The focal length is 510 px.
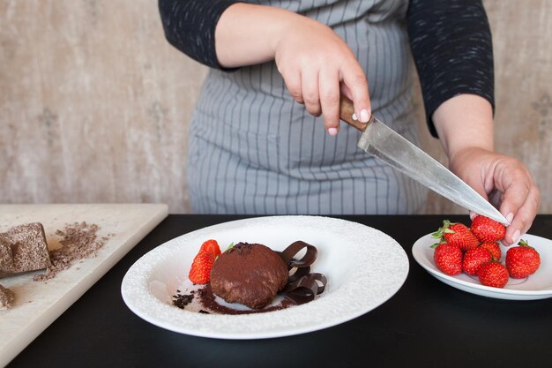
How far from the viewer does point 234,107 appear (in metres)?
1.15

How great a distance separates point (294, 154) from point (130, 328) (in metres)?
0.61

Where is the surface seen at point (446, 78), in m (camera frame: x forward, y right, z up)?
(1.02, 0.34, 0.21)

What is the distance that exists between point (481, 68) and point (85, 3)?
136 centimetres

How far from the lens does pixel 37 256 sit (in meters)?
0.74

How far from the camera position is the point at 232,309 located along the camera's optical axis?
63 cm

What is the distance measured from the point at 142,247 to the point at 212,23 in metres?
0.41

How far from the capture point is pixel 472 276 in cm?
68

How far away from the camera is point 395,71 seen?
3.76 ft

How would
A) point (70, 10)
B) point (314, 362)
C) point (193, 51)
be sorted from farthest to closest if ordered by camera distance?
point (70, 10)
point (193, 51)
point (314, 362)

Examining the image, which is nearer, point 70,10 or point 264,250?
point 264,250

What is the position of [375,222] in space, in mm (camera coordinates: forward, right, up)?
(922, 180, -70)

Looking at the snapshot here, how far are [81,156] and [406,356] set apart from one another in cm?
165

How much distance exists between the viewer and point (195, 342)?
1.84 ft

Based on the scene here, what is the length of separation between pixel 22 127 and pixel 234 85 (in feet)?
3.68

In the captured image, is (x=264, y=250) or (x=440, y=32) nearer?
(x=264, y=250)

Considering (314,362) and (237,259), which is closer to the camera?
(314,362)

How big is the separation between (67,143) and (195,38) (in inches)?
45.5

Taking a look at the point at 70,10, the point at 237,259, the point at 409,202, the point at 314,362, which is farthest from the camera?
the point at 70,10

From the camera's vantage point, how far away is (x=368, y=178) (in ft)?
3.72

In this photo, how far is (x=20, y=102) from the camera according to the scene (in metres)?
1.87

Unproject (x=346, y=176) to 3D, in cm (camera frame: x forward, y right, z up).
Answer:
(113, 16, 2)

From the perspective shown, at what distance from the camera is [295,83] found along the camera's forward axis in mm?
718
